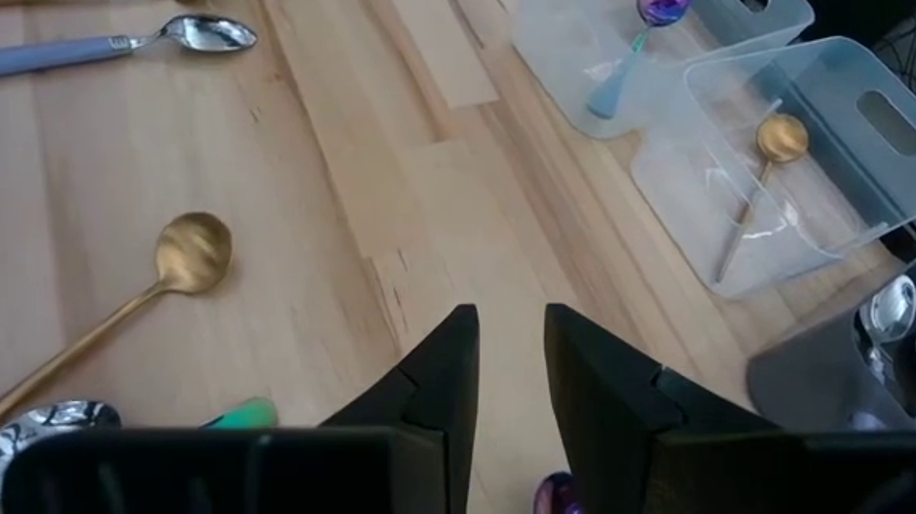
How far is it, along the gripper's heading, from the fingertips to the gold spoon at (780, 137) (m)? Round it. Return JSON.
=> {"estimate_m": 0.30}
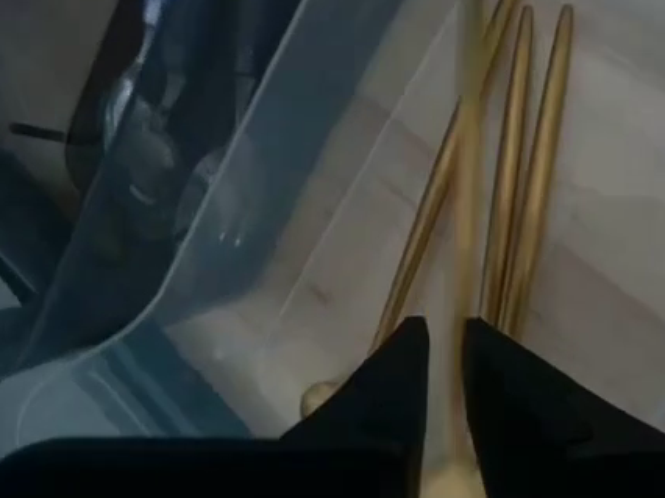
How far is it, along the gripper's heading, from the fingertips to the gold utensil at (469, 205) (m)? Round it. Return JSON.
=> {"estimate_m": 0.06}
